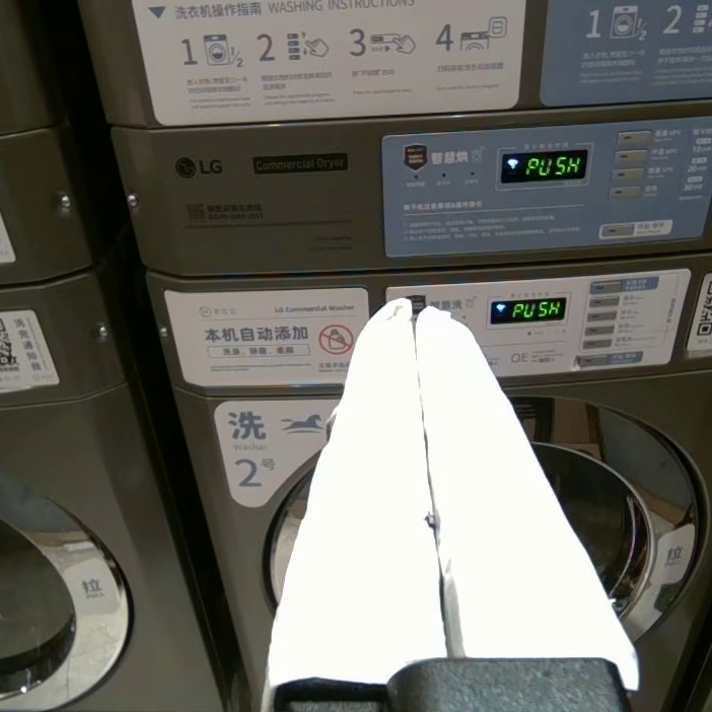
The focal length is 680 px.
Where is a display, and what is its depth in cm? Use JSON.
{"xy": [543, 165], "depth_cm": 55.2}
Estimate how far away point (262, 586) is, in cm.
85.6
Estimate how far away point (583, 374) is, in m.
0.67
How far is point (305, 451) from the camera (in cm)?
72.2
